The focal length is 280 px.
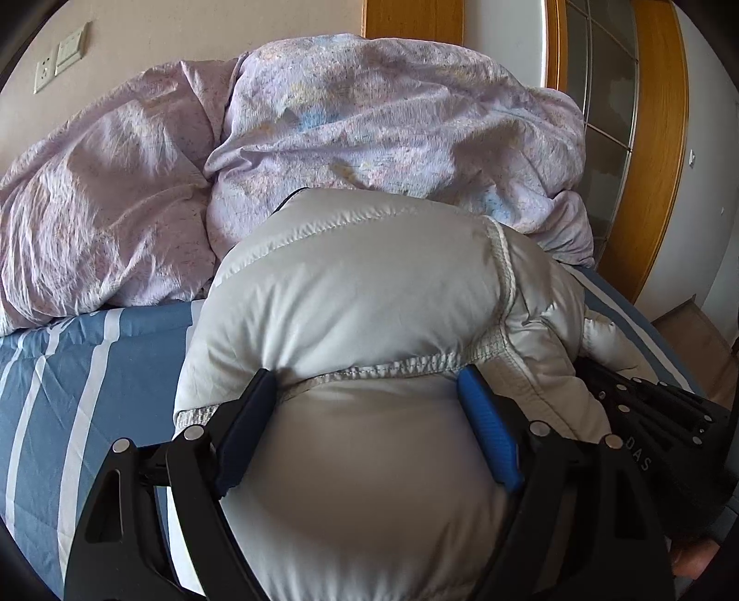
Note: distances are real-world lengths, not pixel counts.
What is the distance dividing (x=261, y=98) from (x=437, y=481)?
0.357 metres

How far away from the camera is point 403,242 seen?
0.117m

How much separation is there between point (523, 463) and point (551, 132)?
457mm

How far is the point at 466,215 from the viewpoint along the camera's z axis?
0.135 meters

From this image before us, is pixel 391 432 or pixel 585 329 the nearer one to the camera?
pixel 391 432

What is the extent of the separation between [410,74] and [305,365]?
12.96 inches

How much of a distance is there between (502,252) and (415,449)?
0.313ft

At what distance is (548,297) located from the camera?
0.418 feet

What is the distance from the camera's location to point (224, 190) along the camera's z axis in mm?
273

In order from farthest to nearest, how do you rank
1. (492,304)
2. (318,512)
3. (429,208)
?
(429,208) > (492,304) > (318,512)

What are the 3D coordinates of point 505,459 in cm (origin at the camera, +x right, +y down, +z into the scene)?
(3.9, 4.5, 6.5)

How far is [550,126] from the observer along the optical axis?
0.307m

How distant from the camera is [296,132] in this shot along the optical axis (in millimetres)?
269

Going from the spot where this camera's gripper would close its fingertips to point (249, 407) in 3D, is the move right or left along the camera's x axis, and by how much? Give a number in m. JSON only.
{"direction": "left", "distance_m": 0.039}

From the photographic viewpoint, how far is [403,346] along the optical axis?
106 millimetres

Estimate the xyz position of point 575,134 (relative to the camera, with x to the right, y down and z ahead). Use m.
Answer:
(0.366, -0.294, 0.337)

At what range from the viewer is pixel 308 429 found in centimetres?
9.2

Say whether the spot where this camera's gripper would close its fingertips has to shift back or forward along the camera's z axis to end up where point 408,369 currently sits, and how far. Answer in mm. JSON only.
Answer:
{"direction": "back", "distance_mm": 23}

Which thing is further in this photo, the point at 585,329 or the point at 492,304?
the point at 585,329

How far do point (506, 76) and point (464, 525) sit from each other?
0.442 meters

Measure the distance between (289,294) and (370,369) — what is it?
42 millimetres

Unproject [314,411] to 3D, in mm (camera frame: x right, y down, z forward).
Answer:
(-19, 40, 96)

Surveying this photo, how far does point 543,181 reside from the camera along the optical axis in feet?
1.077

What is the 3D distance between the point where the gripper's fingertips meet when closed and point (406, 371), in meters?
0.029

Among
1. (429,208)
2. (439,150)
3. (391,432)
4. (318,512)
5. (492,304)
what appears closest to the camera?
(318,512)

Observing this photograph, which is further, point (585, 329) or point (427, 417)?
point (585, 329)

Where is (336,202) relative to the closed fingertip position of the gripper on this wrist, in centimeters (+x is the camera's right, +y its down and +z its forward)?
(-1.6, -8.3, 0.4)
